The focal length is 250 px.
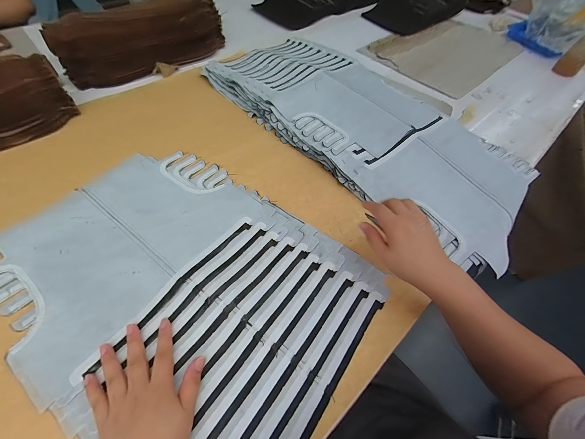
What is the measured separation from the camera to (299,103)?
57.4 cm

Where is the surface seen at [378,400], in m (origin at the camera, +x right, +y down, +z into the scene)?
(0.125, 0.262, 0.358)

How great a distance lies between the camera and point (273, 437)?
0.28 metres

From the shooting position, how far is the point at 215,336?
12.63 inches

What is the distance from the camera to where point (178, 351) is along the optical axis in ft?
1.01

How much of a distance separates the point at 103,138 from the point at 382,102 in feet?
2.28

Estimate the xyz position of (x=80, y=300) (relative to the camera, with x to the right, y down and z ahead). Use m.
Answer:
(-0.285, 0.108, 0.332)

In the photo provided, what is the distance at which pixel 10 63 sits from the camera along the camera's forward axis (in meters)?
0.45

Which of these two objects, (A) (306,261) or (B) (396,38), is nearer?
(A) (306,261)

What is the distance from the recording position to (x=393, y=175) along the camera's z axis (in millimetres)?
474

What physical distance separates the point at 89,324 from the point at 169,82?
59.9cm

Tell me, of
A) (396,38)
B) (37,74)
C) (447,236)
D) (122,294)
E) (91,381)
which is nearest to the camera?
(91,381)

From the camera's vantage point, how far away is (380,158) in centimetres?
49.2

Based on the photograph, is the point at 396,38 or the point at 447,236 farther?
the point at 396,38

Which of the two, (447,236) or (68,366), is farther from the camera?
(447,236)

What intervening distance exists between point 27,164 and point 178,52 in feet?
1.43

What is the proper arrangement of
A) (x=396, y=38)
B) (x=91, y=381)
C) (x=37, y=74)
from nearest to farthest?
(x=91, y=381)
(x=37, y=74)
(x=396, y=38)

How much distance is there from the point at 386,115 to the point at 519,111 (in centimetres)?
45.0

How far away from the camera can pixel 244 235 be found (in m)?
0.41

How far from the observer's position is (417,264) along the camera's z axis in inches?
11.46

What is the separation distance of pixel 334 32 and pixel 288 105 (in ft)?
1.69

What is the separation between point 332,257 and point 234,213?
7.15 inches

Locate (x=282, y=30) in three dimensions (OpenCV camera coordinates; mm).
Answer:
(-34, -650, 844)
